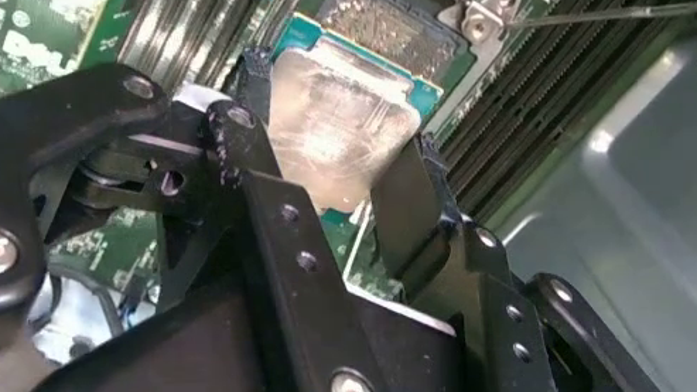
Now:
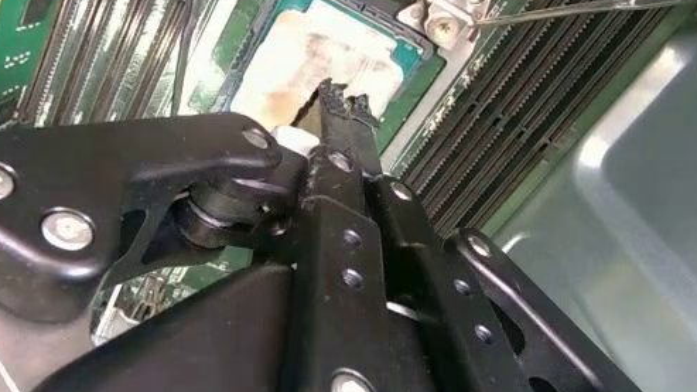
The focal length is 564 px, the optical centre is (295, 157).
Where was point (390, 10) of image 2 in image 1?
[432, 11]
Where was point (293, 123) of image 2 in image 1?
hidden
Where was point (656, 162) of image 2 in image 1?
[657, 150]
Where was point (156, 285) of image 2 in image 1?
hidden
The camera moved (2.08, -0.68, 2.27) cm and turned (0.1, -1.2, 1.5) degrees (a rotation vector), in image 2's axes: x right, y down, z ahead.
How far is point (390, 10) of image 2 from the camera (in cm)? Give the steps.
In image 1: (432, 11)
Lens distortion: small
Without the rotation = (432, 11) rotated by (-0.1, 1.2, -1.5) degrees = (441, 8)
Shift in x = 441 - 390 = 51 px
Pixels from centre = 441 - 295 = 146 px
Depth = (focal length * move right - pixels from centre * move ahead) / shift = (564 * 2.08 - 146 * 2.27) / 51 = (1173.12 - 331.42) / 51 = 841.7 / 51 = 16.5 cm
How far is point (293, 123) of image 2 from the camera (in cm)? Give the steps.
In image 1: hidden, so can't triangulate
Estimated depth ≈ 17.4 cm
